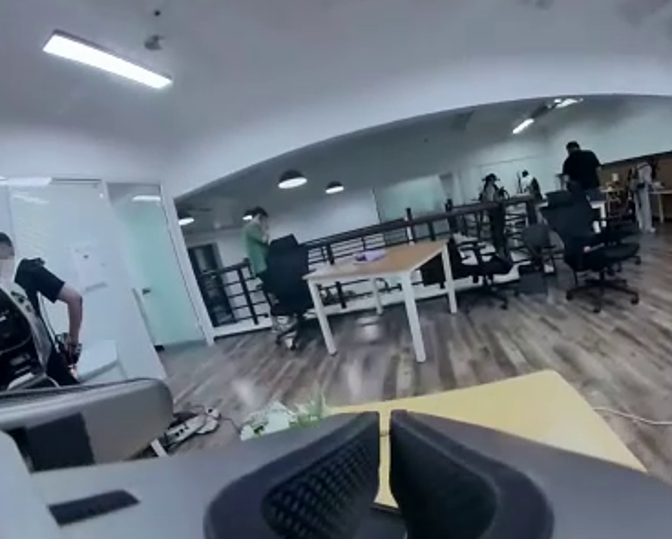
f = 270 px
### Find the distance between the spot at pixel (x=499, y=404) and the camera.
0.40 m

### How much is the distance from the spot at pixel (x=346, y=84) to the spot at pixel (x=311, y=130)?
0.67 m

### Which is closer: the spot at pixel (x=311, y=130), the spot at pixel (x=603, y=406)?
The spot at pixel (x=603, y=406)

